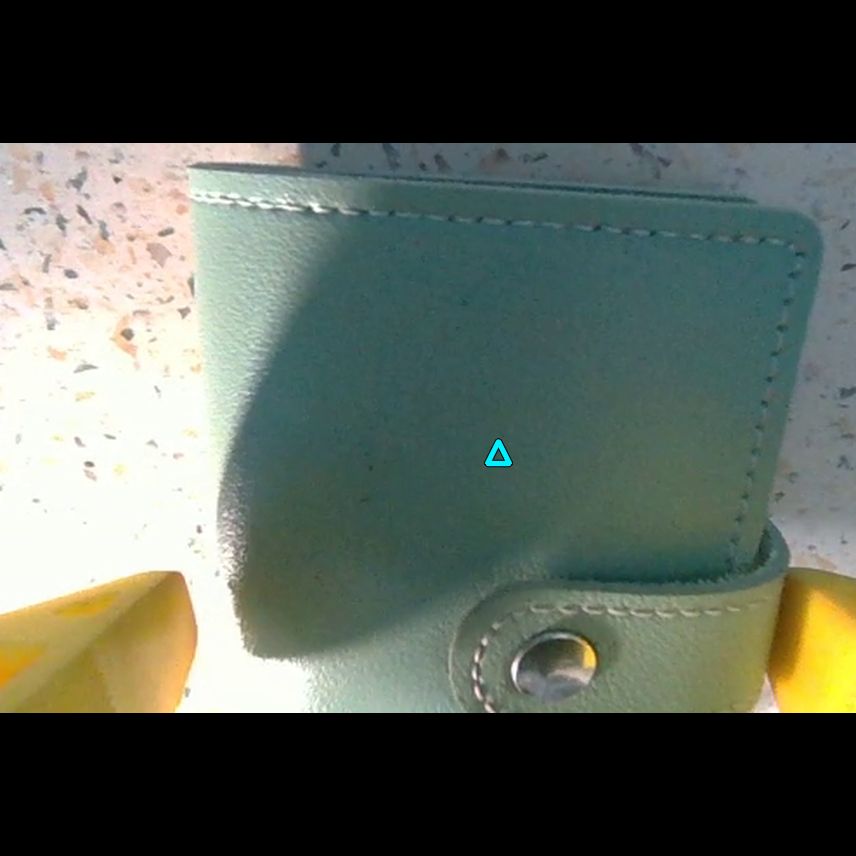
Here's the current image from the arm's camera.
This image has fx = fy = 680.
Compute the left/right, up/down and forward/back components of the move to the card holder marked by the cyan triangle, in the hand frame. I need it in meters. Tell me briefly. Roughly 0.002 m right, 0.027 m up and 0.002 m back.
